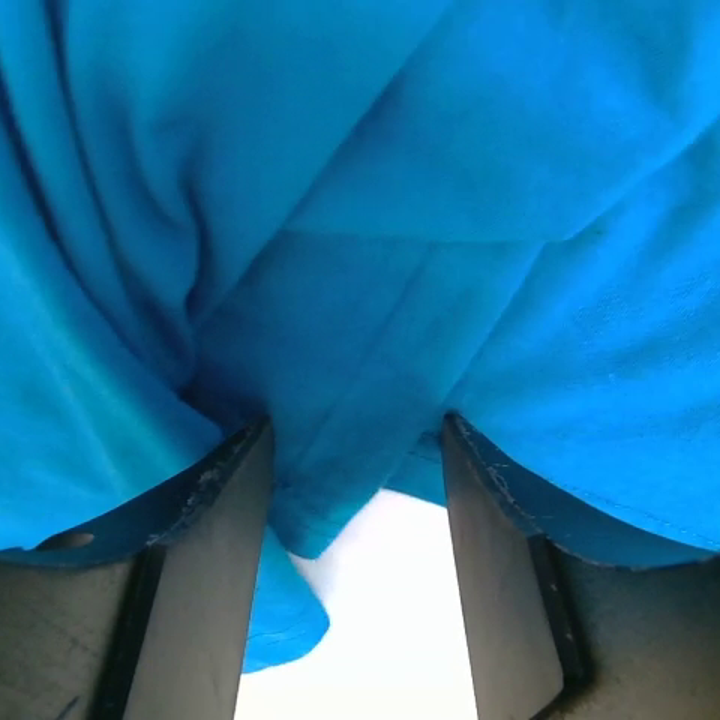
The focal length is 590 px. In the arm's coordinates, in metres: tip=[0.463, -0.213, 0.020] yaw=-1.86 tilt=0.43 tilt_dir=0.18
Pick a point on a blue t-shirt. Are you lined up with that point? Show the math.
Blue t-shirt: at (477, 180)
Going straight down, the gripper lands at: (357, 425)
Offset right in the picture ≈ 0.026 m
Offset up in the picture ≈ 0.064 m
Picture right, in the arm's axes = (cos(yaw), sin(yaw)) = (cos(-1.86), sin(-1.86)) = (-0.285, -0.958)
Picture up, in the arm's axes = (-sin(yaw), cos(yaw)) = (0.958, -0.285)
Move = offset right × picture right + offset up × picture up = 0.026 × (-0.285, -0.958) + 0.064 × (0.958, -0.285) = (0.054, -0.043) m
New position = tip + move = (0.463, -0.213) + (0.054, -0.043) = (0.517, -0.256) m
Length of the move = √(0.054² + (-0.043)²) = 0.069 m
Lined up (within 0.02 m)? 0.069 ≥ 0.02, so no
